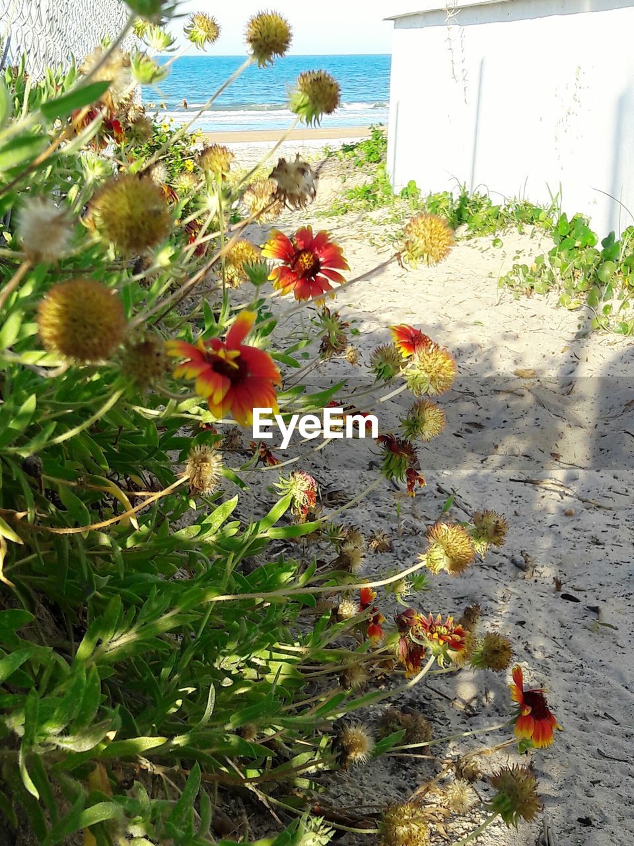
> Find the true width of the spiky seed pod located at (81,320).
roughly 2.7cm
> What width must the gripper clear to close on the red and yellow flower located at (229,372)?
Approximately 4.8cm.
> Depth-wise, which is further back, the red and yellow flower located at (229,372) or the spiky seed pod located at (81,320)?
The more distant is the red and yellow flower.
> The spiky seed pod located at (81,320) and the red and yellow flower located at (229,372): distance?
I'd say 8.6cm.
